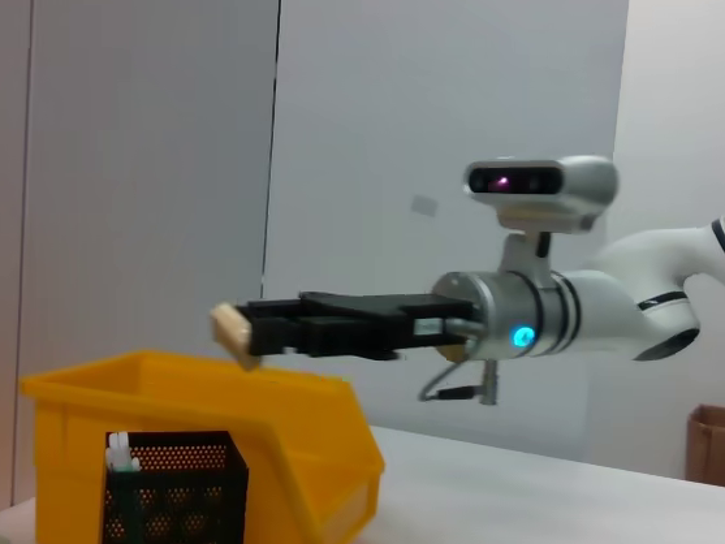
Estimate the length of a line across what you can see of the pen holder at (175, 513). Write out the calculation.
Actual size ≈ 7.1 cm
Edges: (102, 510), (245, 510)
Size in the image = 245 − 102 = 143 px
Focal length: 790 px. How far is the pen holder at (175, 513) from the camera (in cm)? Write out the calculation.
Depth = focal length × actual size ÷ size in the image = 790 × 7.1 ÷ 143 = 39.2 cm
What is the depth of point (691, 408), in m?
2.68
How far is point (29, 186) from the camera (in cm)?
61.2
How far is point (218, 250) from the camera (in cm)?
88.5
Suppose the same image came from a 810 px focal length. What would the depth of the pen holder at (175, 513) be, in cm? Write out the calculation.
Depth = focal length × actual size ÷ size in the image = 810 × 7.1 ÷ 143 = 40.2 cm
